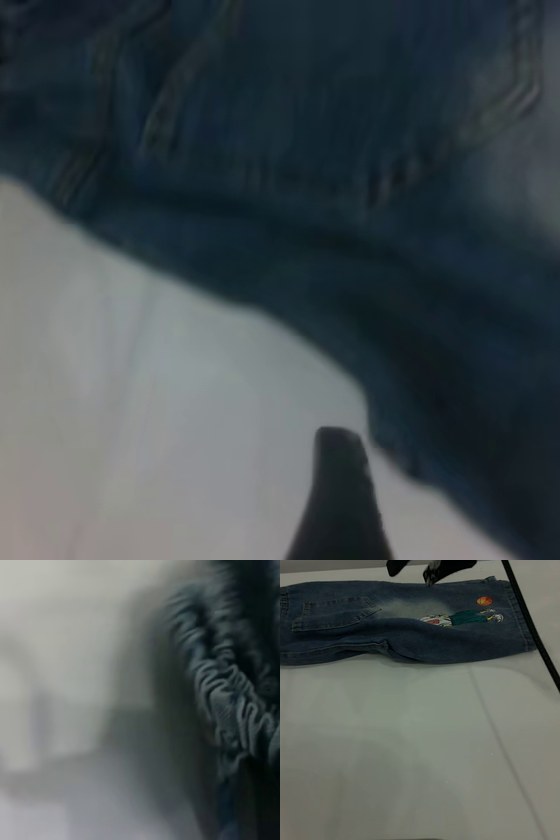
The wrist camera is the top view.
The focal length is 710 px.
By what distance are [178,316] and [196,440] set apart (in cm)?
5.7

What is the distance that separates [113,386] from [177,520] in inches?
2.80

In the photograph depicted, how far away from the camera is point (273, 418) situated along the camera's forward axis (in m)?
0.297

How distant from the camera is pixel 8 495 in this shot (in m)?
0.369

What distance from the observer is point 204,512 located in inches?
12.04

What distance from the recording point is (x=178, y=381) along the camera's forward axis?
323 mm

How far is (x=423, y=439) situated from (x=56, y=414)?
0.642 ft

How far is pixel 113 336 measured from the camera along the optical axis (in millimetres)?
345

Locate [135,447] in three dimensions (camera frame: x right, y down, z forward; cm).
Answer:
(-6.7, 7.8, 32.9)

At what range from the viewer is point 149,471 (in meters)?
0.323

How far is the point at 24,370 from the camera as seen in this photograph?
0.375 meters

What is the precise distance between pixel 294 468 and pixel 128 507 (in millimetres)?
90

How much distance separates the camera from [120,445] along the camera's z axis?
13.14 inches

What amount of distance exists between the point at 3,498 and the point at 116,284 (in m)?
0.133

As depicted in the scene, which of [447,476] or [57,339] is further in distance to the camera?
[57,339]

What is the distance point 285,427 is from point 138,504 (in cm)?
8.5

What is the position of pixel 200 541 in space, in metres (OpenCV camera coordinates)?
(-0.034, 0.113, 0.305)

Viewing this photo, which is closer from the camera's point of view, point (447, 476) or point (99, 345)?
point (447, 476)

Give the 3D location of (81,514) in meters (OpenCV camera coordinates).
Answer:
(-0.097, 0.114, 0.341)

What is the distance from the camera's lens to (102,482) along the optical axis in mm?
337
